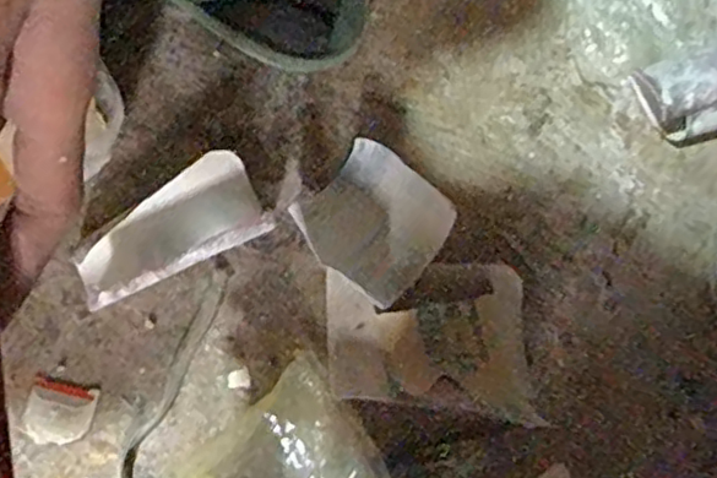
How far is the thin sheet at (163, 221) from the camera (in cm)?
43.2
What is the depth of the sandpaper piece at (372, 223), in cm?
44.3
